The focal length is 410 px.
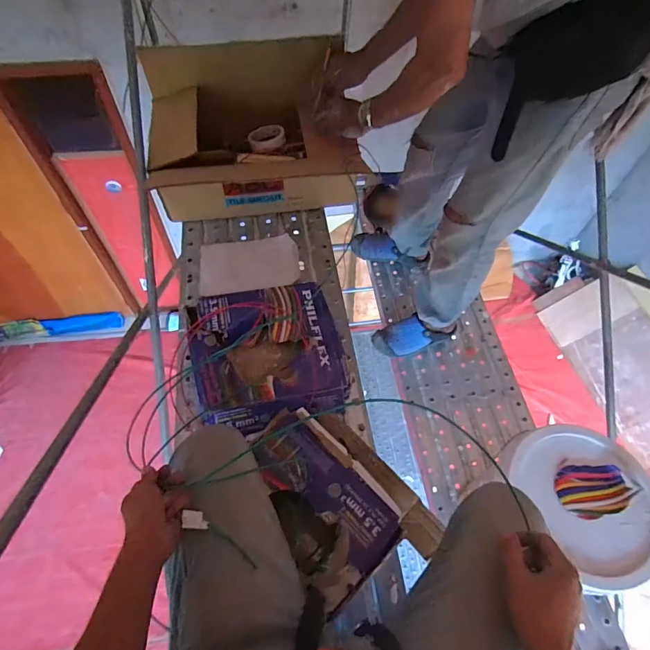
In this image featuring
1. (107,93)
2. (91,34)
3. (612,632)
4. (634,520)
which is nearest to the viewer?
(634,520)

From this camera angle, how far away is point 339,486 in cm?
68.1

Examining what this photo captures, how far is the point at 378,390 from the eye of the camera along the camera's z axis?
8.429 feet

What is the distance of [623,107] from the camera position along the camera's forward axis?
2.567 ft

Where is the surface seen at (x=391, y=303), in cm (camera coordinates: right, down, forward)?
(23.9, -7.8, 146.5)

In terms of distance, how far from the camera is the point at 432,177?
1.154m

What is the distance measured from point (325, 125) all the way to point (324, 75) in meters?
0.110

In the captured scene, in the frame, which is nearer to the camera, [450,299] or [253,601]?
[253,601]

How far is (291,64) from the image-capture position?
1.029 metres

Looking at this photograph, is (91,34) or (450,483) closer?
(450,483)

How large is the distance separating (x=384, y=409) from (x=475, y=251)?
5.313 feet

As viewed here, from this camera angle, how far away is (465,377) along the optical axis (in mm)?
1336

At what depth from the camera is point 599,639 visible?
38.56 inches

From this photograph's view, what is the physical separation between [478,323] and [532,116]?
0.783m

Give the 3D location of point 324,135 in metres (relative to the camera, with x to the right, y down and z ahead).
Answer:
(-0.001, -0.462, 0.998)

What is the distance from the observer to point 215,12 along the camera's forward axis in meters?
1.813

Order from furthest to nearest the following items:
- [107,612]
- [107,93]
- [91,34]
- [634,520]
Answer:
[107,93] → [91,34] → [634,520] → [107,612]

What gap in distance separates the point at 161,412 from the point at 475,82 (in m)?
1.015

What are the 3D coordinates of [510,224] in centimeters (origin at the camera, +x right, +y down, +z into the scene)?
(43.4, -23.6, 96.0)

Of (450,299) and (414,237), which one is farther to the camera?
(414,237)

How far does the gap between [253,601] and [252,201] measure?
844 millimetres

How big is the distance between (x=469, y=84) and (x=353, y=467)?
2.844 feet

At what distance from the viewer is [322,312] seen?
877 mm
